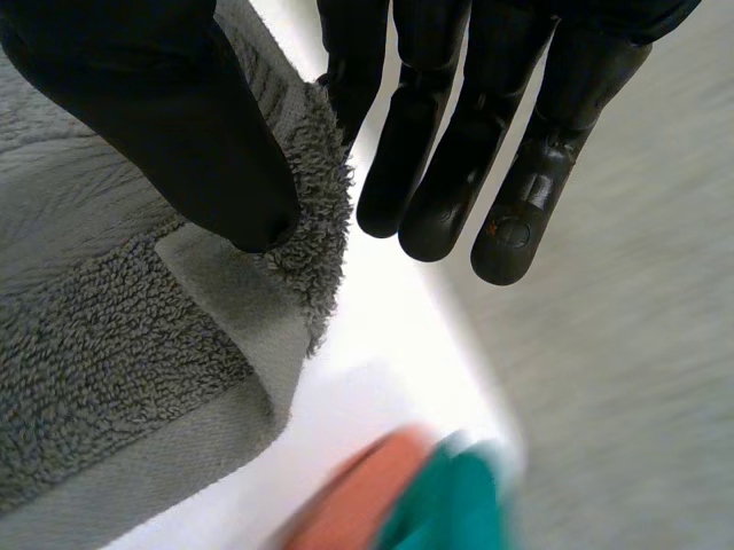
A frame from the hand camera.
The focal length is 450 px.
what depth is the point at x=626, y=473 at
I need it in cm. Answer in a sentence.
That's 59.2 centimeters.

Say the depth of the point at x=629, y=116. I need it in cm. Tell me briefly.
About 49.3 centimeters.

Range to the point at x=190, y=502? I need it in cm. Tell me briefly.
About 24.2 centimeters from the camera.

Next, the distance between the point at x=702, y=49 and the point at x=649, y=505. I need it in cm. Tell me briefly.
Straight line: 54.9 centimeters.

How much distance separates the camera from the point at x=649, y=505? I need it in cm. Tell me briefly.
58.6 centimeters from the camera.

